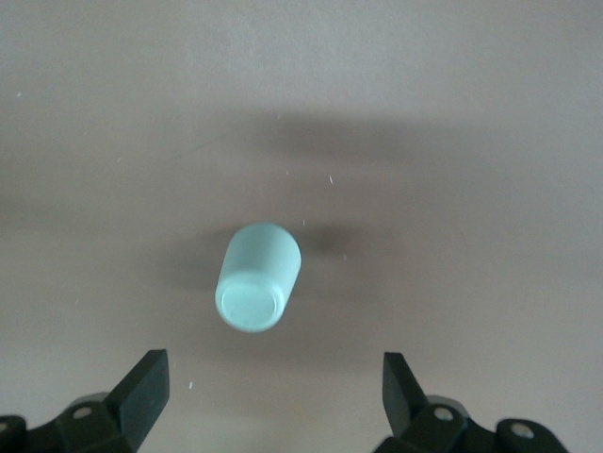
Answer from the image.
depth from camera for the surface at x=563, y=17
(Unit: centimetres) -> 27.9 centimetres
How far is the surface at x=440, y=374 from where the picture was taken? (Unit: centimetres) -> 41.0 centimetres
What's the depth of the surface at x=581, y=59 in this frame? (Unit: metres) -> 0.289 metres
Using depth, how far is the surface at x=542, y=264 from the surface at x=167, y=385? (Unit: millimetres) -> 356 millimetres
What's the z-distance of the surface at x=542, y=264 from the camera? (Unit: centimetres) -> 35.5 centimetres
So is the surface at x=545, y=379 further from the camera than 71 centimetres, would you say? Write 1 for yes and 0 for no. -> 0
